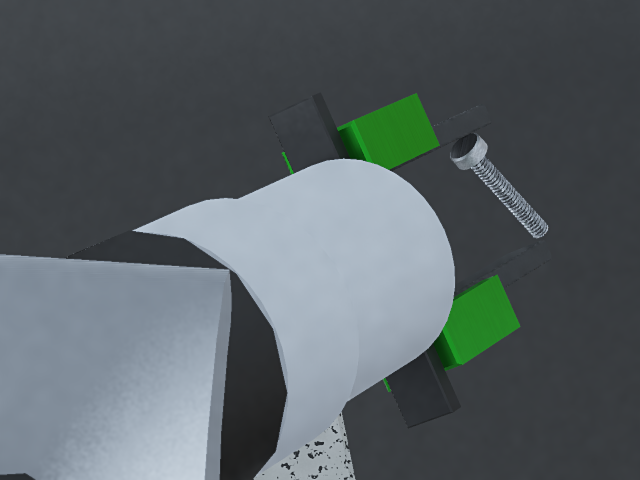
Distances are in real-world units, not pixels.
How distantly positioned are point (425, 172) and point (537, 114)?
0.339 ft

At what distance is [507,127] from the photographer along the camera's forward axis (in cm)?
186.3

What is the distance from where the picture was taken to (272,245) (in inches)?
23.54

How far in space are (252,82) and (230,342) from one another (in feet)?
4.35

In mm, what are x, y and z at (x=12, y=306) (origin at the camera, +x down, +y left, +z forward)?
(14, 65, 510)

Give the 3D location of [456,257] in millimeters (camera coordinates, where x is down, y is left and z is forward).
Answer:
(13, -101, 1801)

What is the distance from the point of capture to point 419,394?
682 millimetres

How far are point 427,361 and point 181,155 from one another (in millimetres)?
1176

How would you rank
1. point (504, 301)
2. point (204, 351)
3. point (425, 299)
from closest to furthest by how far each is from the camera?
point (204, 351) → point (425, 299) → point (504, 301)

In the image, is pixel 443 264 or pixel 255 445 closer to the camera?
pixel 255 445

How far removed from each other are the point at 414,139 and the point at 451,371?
3.479 ft

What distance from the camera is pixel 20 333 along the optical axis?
50.3 cm

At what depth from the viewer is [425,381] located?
0.68m

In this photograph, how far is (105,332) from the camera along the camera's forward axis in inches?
19.83

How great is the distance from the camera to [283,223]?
60.9 centimetres

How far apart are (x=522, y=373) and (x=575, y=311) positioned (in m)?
0.07

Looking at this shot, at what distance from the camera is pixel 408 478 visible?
170.7cm

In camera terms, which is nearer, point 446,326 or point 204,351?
point 204,351

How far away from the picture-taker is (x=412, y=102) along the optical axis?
2.319 ft

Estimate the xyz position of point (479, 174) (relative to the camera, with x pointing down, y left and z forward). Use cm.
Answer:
(-2.0, -4.9, 75.3)

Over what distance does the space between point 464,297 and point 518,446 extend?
1.04 metres

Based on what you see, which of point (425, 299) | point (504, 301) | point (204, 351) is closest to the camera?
point (204, 351)

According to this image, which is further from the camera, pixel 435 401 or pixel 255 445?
pixel 435 401
